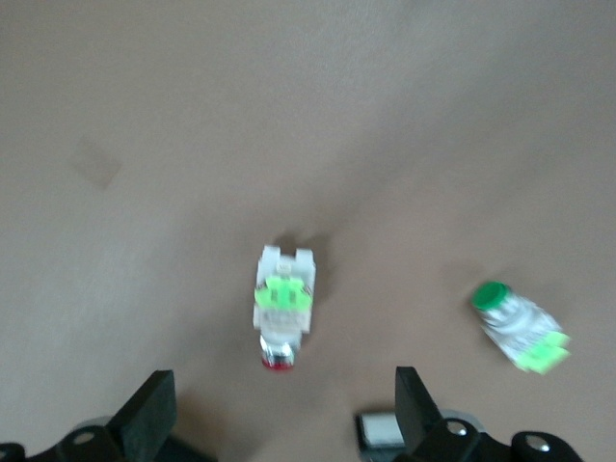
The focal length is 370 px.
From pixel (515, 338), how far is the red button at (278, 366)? 16.0 centimeters.
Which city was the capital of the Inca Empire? Cusco
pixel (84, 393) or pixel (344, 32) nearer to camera Pixel (344, 32).
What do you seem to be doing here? Probably getting ready to pick up small parts lying on a plain surface.
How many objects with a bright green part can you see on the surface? Two
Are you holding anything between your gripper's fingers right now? No, nothing
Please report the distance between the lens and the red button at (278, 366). 24.8 centimeters.
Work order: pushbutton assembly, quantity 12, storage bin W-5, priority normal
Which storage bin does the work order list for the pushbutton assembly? W-5
